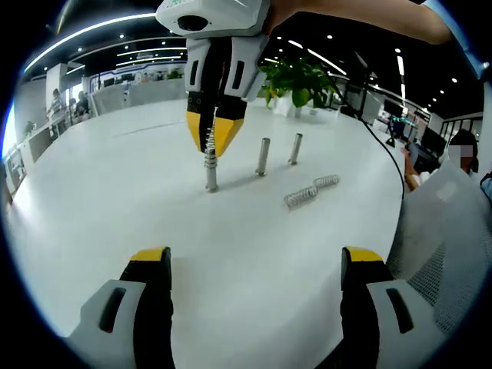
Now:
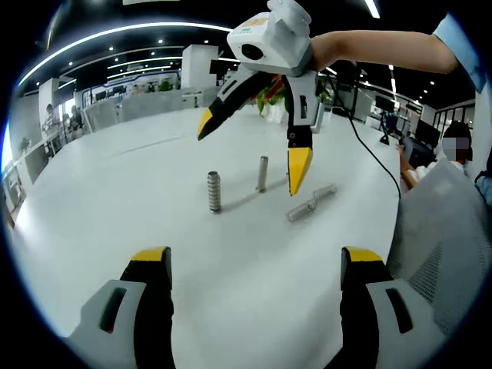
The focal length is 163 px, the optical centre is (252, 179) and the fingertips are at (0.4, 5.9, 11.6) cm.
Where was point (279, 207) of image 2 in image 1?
[278, 191]
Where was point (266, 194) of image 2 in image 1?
[265, 178]
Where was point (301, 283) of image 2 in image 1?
[298, 272]
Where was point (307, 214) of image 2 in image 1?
[307, 201]
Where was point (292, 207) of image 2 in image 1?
[291, 192]
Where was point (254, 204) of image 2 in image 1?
[252, 187]
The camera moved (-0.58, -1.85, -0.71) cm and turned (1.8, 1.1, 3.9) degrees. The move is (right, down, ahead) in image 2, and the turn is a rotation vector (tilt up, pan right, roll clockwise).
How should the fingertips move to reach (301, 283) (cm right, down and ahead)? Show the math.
Match in image 1: (298, 272)
Lens distortion: too large to triangulate
Depth by eye ≈ 13.7 cm
Right of the camera ≈ 5.1 cm
Down from the camera ≈ 10.6 cm
Offset = (right, down, depth) - fingertips = (5.1, 10.6, 13.7) - (0.4, 5.9, 11.6) = (4.7, 4.7, 2.1) cm
Between the fingers? no
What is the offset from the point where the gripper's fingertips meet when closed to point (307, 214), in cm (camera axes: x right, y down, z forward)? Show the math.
Match in image 1: (307, 201)
Lens distortion: too large to triangulate
Depth by eye ≈ 22.7 cm
Right of the camera ≈ 8.2 cm
Down from the camera ≈ 5.2 cm
Offset = (right, down, depth) - fingertips = (8.2, 5.2, 22.7) - (0.4, 5.9, 11.6) = (7.8, -0.7, 11.1) cm
Between the fingers? no
